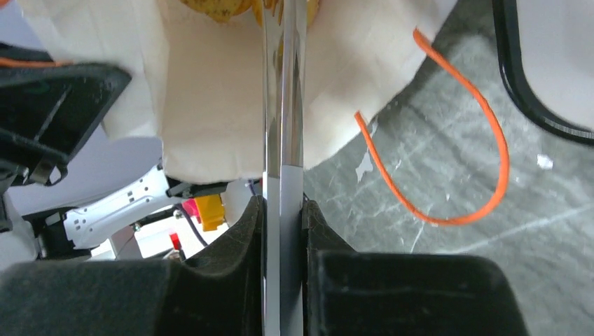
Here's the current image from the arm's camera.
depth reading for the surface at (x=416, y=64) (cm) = 19.5
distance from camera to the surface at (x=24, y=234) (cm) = 40.0
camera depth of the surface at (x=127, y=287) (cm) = 3.2
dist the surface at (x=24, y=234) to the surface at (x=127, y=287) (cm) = 51.5
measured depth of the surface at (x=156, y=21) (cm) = 17.4
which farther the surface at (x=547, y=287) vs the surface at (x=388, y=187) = surface at (x=388, y=187)
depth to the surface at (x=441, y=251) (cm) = 23.8
